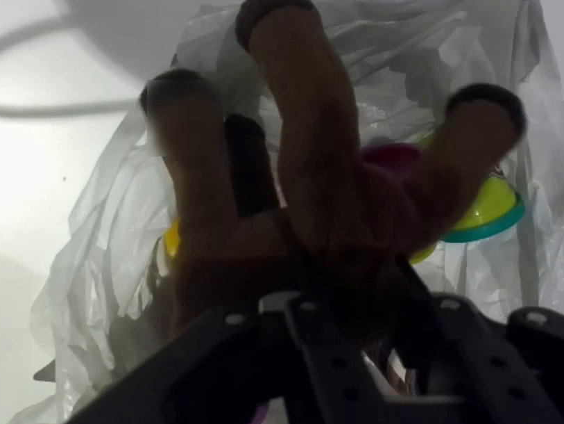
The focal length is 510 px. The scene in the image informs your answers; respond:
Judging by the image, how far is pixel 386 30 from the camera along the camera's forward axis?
233 mm

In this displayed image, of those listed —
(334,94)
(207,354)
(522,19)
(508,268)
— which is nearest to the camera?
(207,354)

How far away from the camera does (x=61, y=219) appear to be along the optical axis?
10.20 inches

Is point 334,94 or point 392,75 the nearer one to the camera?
point 334,94

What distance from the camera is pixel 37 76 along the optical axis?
9.30 inches

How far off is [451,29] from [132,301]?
0.661 ft

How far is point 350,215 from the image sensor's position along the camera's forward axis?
0.483ft

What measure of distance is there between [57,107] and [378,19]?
0.156 m

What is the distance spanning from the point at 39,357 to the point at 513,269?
277 mm

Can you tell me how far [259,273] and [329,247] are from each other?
0.023 metres

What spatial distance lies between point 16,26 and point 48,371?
7.22 inches

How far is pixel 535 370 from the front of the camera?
0.390 feet

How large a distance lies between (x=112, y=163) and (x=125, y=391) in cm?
18.0

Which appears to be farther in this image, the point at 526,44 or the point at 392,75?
the point at 392,75

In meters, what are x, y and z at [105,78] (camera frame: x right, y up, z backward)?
(-0.087, 0.065, -0.246)

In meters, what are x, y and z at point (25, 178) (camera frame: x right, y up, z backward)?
(-0.128, 0.017, -0.248)

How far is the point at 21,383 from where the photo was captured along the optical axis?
0.279m

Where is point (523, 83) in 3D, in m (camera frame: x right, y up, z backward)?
(0.111, 0.059, -0.240)

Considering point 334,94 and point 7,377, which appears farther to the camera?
point 7,377

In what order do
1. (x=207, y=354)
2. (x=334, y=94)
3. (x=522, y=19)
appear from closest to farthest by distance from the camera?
1. (x=207, y=354)
2. (x=334, y=94)
3. (x=522, y=19)

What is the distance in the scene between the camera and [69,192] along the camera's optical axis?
256 mm

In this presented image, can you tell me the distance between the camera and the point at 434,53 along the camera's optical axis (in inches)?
9.55

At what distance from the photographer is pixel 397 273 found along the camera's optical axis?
0.148 m
